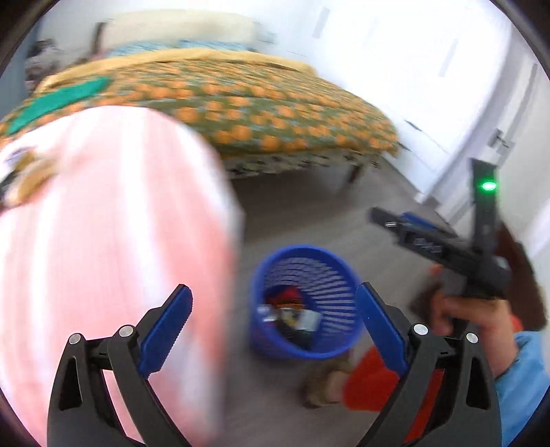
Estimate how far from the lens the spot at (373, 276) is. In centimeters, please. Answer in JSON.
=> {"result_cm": 81.6}
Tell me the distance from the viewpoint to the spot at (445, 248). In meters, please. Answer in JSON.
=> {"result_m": 0.135}
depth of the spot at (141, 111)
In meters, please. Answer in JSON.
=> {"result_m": 0.286}
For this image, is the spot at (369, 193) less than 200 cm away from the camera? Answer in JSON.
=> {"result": true}
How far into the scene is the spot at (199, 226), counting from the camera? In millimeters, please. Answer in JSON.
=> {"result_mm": 161}
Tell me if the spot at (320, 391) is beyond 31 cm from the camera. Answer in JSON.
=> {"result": true}
